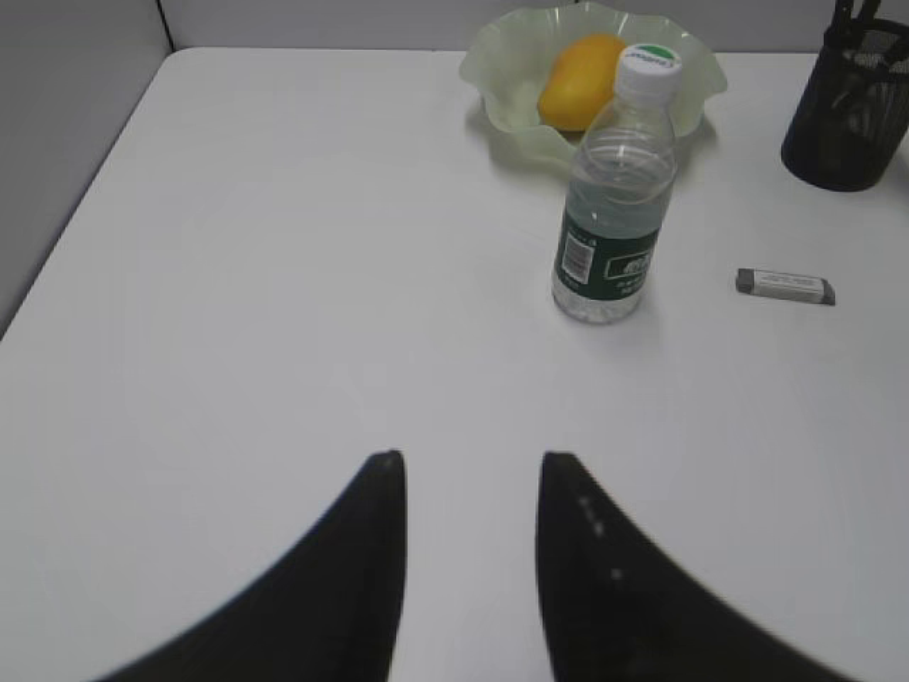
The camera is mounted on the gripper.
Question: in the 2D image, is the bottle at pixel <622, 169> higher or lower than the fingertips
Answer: Higher

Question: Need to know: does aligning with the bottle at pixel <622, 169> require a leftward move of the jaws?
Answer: No

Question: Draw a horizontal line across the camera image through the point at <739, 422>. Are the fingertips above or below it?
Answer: Below

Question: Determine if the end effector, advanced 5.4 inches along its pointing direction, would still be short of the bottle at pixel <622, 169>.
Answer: Yes

